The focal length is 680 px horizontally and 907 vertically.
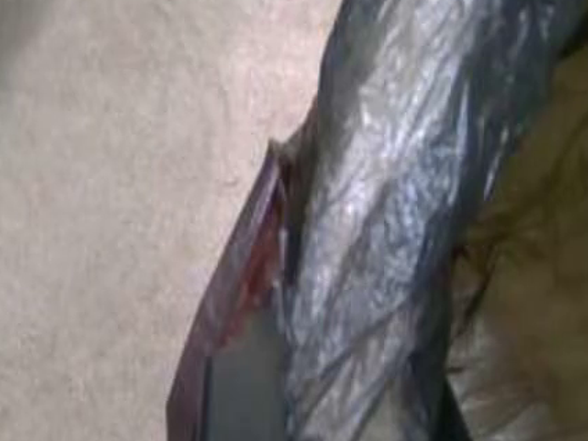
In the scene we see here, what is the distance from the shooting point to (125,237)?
51.3 cm

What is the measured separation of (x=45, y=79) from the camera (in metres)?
0.580

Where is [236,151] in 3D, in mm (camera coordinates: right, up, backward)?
(-50, 43, -582)

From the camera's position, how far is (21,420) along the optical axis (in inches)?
16.59

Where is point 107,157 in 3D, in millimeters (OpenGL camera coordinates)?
(-153, 38, -551)

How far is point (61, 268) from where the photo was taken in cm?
48.7

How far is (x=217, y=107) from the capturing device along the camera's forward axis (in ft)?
1.984

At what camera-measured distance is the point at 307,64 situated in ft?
2.192

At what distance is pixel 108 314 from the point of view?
47.5 centimetres

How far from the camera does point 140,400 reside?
1.463 ft

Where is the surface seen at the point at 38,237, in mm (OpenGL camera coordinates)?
(-192, -10, -498)

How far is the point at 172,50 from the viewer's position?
633 millimetres
